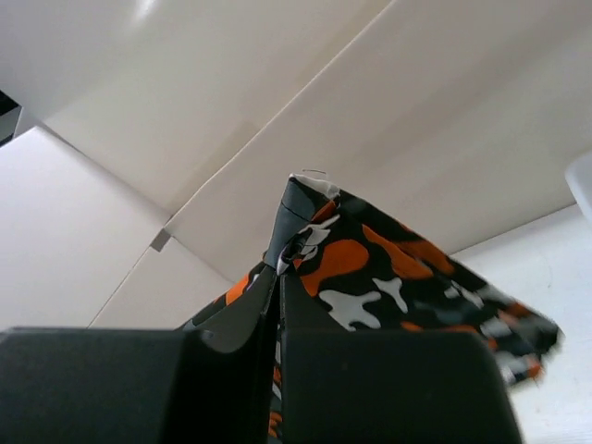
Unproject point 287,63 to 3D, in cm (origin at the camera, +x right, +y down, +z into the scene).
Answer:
(-2.6, -35.0, 73.2)

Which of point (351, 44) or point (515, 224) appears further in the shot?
point (515, 224)

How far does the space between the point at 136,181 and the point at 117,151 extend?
0.348 ft

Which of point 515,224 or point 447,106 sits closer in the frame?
point 447,106

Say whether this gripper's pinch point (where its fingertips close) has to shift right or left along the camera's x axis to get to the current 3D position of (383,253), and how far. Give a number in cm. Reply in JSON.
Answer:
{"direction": "right", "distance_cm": 4.4}

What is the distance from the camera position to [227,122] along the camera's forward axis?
2.816 ft

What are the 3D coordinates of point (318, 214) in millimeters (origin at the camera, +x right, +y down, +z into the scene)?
(7, -7, 136)

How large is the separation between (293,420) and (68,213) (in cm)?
112.0

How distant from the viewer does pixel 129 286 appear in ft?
3.289

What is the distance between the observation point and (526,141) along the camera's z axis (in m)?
0.684

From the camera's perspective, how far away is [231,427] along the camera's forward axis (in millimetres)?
57

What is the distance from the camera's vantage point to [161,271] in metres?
1.086

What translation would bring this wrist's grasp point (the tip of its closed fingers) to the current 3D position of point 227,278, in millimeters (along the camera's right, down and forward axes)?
(-237, 133, 1060)

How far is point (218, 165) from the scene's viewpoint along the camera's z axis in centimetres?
95.6

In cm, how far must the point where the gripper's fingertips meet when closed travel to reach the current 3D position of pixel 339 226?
3.1

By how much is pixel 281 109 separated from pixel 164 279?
62.0 cm

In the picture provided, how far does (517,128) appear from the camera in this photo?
0.670 metres

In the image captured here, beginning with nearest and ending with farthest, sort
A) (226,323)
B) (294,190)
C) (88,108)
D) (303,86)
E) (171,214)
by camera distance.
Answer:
(226,323) < (294,190) < (303,86) < (88,108) < (171,214)

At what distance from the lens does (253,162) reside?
2.798ft

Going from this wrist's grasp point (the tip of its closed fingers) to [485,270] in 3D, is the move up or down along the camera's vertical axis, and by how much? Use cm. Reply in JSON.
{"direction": "down", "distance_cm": 6.5}

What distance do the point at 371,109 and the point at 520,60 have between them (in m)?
0.256

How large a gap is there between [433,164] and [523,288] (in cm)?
30.5

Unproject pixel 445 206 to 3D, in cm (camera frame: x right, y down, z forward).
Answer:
(33.2, -6.3, 82.4)

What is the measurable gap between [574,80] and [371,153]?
362 millimetres

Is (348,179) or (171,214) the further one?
(171,214)

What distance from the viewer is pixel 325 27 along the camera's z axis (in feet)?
2.198

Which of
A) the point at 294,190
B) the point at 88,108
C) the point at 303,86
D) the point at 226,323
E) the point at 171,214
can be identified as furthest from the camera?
the point at 171,214
